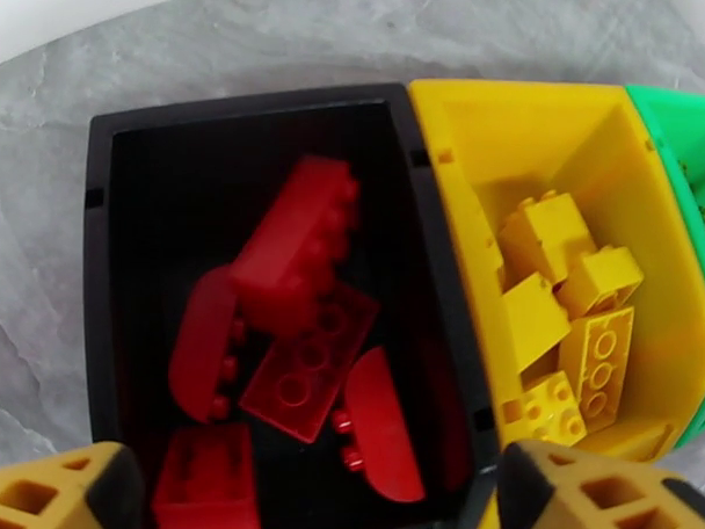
1. Say whether the black bin seen at (101, 251) is left of the gripper. (Y/N)
Y.
2. fingertips—the yellow bin seen at (568, 118) distance?
Roughly 187 mm.
3. Report the black bin seen at (101, 251)'s offset above or below the gripper's aim line in the gripper frame.
14 mm up.
